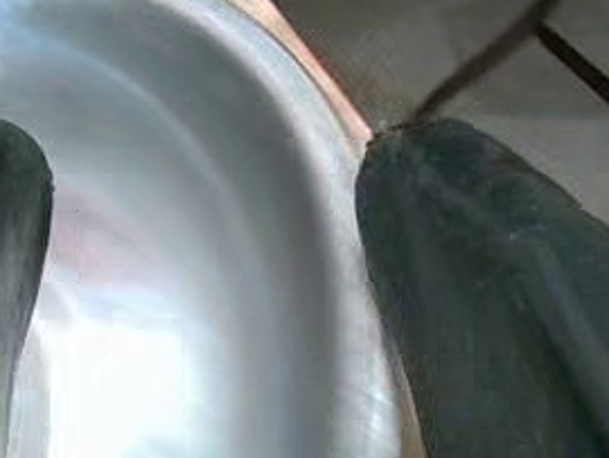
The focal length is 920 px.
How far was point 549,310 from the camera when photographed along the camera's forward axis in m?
0.07

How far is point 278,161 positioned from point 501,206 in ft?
0.18

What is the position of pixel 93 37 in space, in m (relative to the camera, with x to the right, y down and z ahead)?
(-0.038, -0.035, 0.160)

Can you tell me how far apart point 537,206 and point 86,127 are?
0.11 m

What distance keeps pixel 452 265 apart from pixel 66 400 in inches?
3.14

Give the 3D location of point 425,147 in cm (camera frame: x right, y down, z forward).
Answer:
(1.1, -0.8, 8.9)

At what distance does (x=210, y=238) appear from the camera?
14.2cm

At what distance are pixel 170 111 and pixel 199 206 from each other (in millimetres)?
19

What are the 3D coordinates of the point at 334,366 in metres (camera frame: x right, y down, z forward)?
(0.003, 0.016, 0.106)

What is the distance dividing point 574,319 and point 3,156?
2.13 inches

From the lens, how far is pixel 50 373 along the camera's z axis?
0.454 ft

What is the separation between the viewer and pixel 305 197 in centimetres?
12.2

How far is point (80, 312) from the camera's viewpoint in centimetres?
14.5

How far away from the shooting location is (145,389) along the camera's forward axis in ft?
0.44

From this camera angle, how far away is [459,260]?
0.07 metres

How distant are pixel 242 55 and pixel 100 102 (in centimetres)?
4.2

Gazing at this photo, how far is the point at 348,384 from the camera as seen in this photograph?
103mm

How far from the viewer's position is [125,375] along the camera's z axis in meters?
0.14
